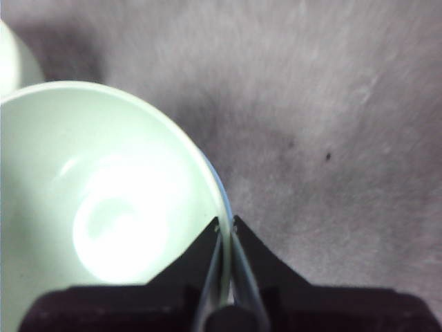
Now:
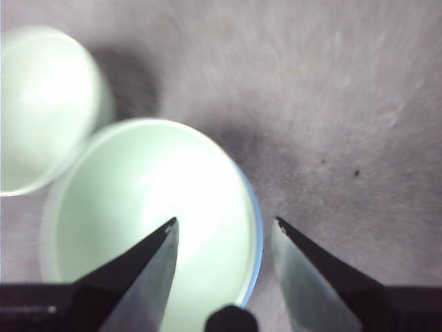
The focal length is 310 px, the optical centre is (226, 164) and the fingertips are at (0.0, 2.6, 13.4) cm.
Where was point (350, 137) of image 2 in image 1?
[320, 117]
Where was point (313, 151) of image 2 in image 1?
[280, 134]
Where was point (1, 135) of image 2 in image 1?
out of view
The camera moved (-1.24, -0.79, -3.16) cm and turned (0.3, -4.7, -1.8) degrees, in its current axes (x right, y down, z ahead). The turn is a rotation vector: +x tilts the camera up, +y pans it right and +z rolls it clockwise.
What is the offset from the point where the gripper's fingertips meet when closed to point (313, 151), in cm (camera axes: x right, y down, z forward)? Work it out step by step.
Same point in image 1: (280, 134)
Lens distortion: small
Without the rotation = (280, 134) rotated by (-0.3, 4.7, 1.8) degrees = (308, 137)
Parallax in y = 137 - 151 = -14 px
Pixels from centre = 137 - 164 = -27 px
Depth = (focal length * move down - pixels from centre * move ahead) / parallax = (310 * (-0.79) - (-27) * (-3.16)) / (-14) = (-244.9 - 85.32) / (-14) = -330.22 / (-14) = 23.6 cm
Right of the camera = (x - centre x) * depth / focal length = (313 - 226) * 23.6 / 310 = 6.6 cm
Down from the camera = (y - centre y) * depth / focal length = (151 - 164) * 23.6 / 310 = -1.0 cm
Offset = (right, down, depth) - fingertips = (6.6, -1.0, 23.6) - (0.0, 2.6, 13.4) = (6.6, -3.6, 10.2) cm
Would the fingertips close on that exact spot? no
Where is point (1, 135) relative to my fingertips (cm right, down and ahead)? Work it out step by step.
Same point in image 1: out of view, so can't triangulate
Depth ≈ 27.2 cm
Right of the camera = (x - centre x) * depth / focal length = (1 - 226) * 27.2 / 310 = -19.7 cm
Down from the camera = (y - centre y) * depth / focal length = (135 - 164) * 27.2 / 310 = -2.5 cm
Offset = (right, down, depth) - fingertips = (-19.7, -2.5, 27.2) - (0.0, 2.6, 13.4) = (-19.7, -5.1, 13.8) cm
Would the fingertips close on that exact spot? no
